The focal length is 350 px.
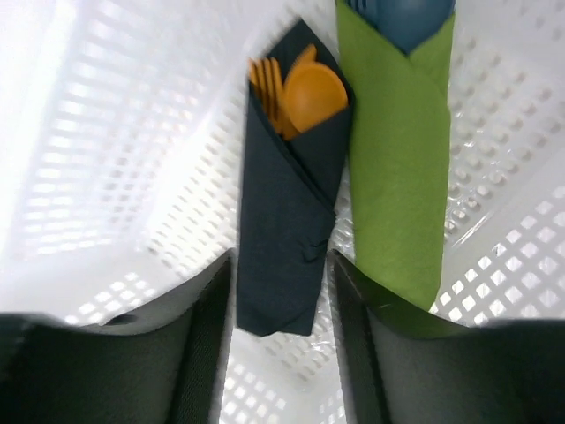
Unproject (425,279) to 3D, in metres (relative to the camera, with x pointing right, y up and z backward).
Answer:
(0.086, -0.040, -0.211)

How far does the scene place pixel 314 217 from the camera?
21.5 cm

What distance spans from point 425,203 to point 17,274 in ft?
0.87

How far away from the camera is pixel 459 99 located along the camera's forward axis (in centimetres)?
19.9

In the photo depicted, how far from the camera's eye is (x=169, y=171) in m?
0.27

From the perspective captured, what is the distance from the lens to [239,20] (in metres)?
0.23

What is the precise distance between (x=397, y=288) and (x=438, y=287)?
0.079 ft

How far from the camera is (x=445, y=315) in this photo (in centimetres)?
23.1

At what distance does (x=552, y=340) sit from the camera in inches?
1.31

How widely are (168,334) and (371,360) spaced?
0.04 meters

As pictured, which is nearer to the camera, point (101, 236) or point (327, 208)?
point (327, 208)

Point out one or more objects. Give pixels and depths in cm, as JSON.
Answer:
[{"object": "basket", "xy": [116, 159], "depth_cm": 23.7}]

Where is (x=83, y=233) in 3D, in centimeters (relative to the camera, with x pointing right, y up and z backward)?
(-14.9, -1.4, -25.1)

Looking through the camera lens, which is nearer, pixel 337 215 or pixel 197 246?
pixel 337 215

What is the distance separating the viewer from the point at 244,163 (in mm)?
230

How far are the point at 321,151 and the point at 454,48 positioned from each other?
9.4 centimetres

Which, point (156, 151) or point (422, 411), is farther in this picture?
point (156, 151)

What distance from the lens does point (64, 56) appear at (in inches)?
6.78
